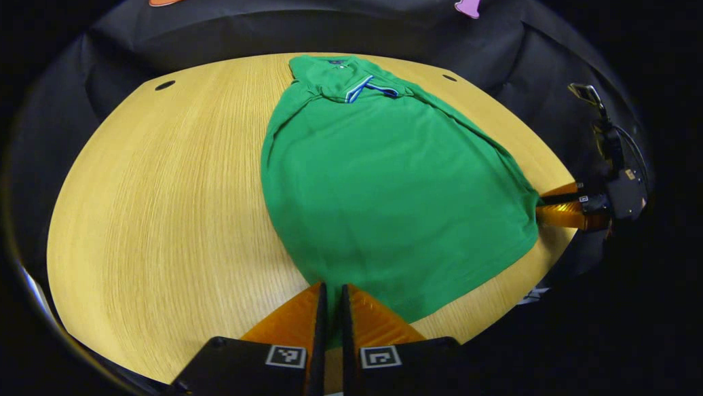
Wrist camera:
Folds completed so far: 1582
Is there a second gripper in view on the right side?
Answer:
Yes, another gripper can be seen on the right.
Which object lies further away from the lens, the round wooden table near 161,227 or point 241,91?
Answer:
Point 241,91
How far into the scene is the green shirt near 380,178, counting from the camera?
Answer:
0.197 meters
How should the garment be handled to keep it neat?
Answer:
Grip the edges and smooth it flat
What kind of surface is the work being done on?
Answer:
A light wooden tabletop
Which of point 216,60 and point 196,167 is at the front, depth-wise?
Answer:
Point 196,167
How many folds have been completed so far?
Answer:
So far, 1582 folds have been completed.
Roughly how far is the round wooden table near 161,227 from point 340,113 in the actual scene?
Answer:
0.242 meters
